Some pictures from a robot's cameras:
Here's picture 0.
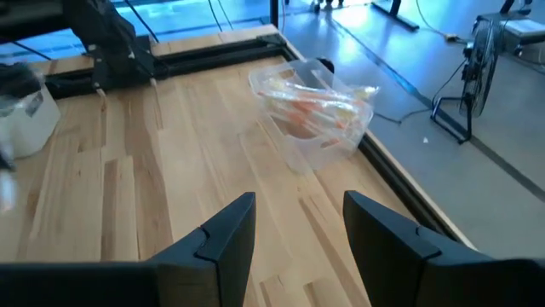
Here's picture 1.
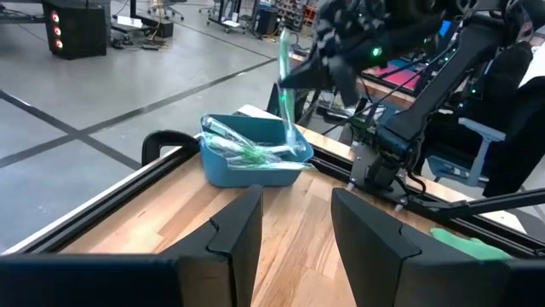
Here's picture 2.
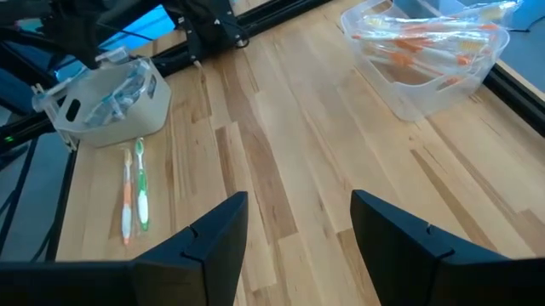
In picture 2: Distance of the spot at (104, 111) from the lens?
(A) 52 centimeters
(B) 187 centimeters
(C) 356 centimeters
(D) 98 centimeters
(A) 52 centimeters
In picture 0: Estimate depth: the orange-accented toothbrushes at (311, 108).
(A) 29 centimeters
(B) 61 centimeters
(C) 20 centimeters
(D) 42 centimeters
(D) 42 centimeters
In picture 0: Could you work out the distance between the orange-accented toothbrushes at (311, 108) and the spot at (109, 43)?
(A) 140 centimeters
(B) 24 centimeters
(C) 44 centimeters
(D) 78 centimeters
(C) 44 centimeters
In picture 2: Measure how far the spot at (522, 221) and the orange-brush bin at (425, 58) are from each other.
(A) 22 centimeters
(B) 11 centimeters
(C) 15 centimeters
(A) 22 centimeters
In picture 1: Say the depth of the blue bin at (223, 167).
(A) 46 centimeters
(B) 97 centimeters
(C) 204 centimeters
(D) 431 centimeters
(A) 46 centimeters
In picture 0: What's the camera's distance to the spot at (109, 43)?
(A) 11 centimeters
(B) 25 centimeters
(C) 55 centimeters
(C) 55 centimeters
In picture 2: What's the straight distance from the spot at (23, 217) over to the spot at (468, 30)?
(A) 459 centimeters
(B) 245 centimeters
(B) 245 centimeters
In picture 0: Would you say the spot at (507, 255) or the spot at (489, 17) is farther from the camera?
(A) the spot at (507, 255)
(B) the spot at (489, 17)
(B) the spot at (489, 17)
